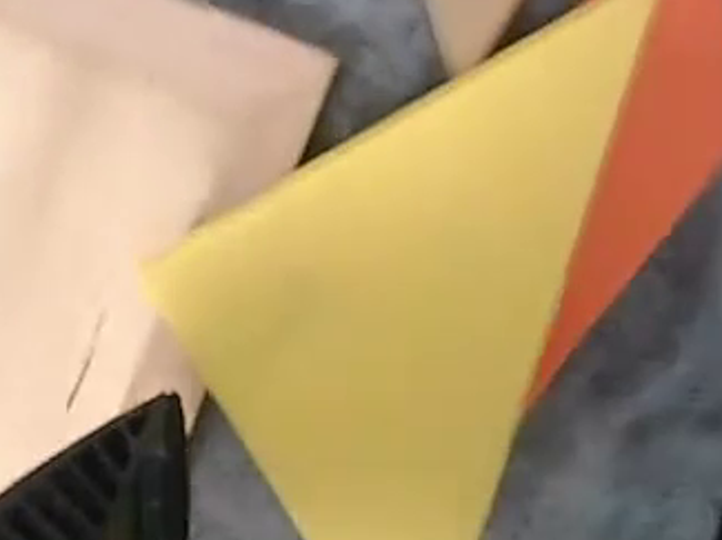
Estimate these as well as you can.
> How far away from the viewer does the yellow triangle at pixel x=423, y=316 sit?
Roughly 12.5 cm
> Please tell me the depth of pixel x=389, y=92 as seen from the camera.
Roughly 13.8 cm
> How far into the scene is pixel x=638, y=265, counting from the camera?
Roughly 13.5 cm
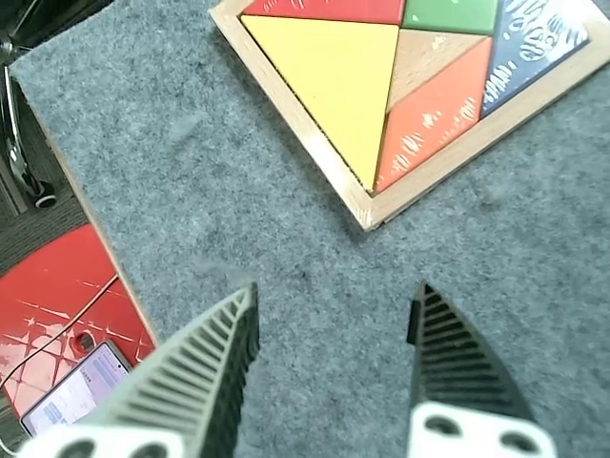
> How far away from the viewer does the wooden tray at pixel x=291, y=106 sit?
Roughly 20.5 cm
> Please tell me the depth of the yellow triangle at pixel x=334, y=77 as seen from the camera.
Roughly 20.3 cm
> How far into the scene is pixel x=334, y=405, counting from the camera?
Roughly 20.1 cm
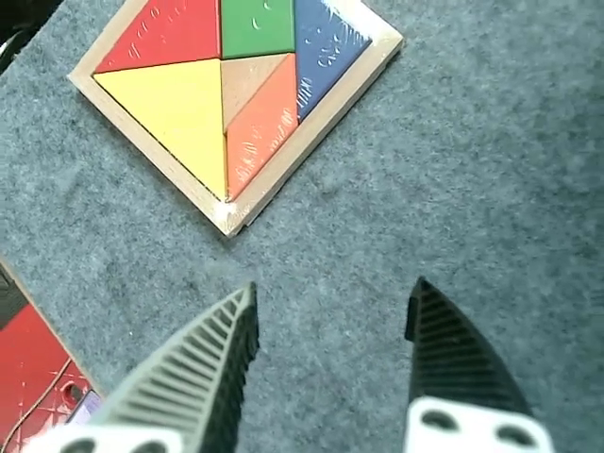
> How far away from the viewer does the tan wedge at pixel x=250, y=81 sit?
Roughly 22.2 cm
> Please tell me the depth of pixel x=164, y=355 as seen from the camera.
Roughly 9.7 cm
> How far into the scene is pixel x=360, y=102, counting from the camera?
Roughly 21.8 cm
